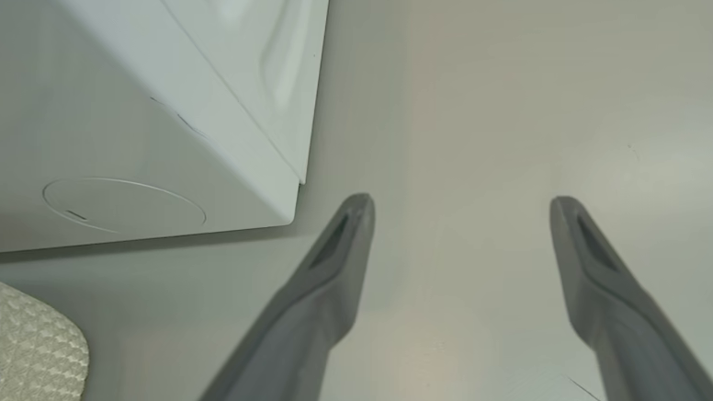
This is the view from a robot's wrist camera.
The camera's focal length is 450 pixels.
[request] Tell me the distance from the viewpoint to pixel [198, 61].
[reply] 29.9 centimeters
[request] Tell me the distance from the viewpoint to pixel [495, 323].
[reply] 35.9 centimeters
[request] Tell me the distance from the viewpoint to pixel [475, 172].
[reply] 42.6 centimeters
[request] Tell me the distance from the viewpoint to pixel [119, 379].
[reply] 43.0 centimeters
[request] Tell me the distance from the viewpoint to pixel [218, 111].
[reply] 31.8 centimeters
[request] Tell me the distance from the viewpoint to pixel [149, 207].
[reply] 38.9 centimeters
